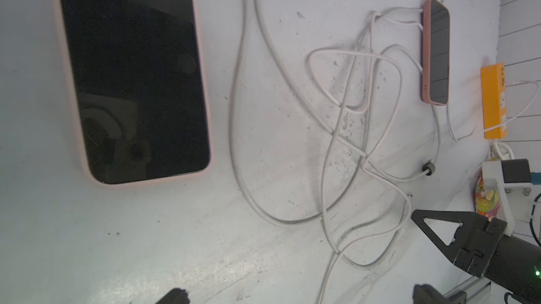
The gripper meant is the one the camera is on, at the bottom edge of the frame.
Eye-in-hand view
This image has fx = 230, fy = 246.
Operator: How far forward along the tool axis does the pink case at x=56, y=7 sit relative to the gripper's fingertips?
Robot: 8.9 cm
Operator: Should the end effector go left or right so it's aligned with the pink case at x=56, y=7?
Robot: left
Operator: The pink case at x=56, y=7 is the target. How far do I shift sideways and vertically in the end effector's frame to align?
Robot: left: 13.0 cm / up: 10.3 cm
